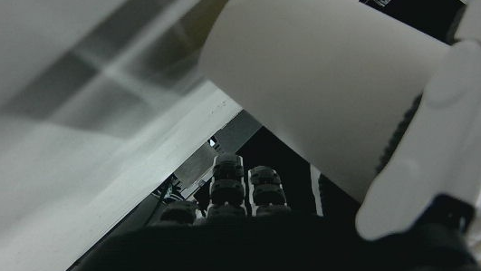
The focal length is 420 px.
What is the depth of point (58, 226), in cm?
25.5
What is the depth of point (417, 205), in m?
0.07
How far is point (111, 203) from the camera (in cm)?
33.2
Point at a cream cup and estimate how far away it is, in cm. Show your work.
Position in the image: (319, 101)
Endpoints: (218, 14), (400, 121)
Size in pixels = √((400 - 218)² + (121 - 14)²) = 211 px
True size ≈ 6.7 cm
Distance from the camera = focal length × true size / size in pixels = 420 × 6.7 / 211 = 13.3 cm
